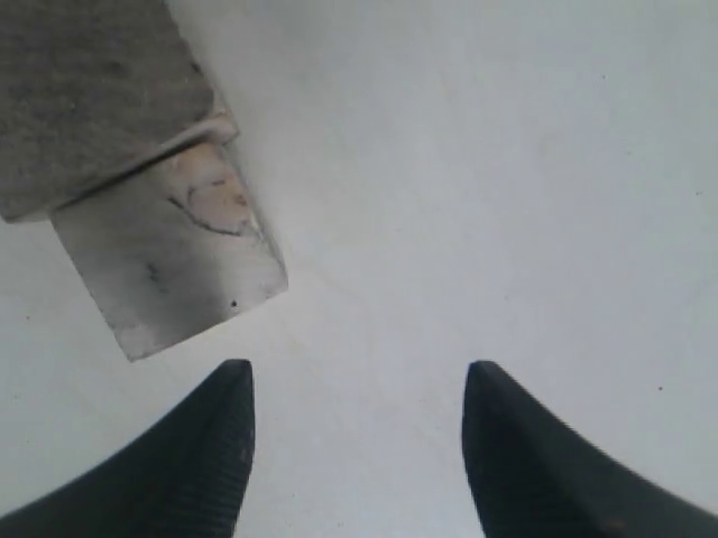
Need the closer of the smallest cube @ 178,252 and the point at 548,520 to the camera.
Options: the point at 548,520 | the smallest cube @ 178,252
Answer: the point at 548,520
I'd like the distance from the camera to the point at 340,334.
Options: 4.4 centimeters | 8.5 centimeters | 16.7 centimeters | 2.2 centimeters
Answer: 16.7 centimeters
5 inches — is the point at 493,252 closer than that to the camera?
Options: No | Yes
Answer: No
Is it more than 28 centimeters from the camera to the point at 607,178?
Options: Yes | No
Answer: No
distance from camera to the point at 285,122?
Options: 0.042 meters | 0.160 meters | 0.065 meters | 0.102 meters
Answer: 0.160 meters
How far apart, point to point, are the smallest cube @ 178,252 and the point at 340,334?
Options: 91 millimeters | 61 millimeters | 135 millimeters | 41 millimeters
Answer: 61 millimeters
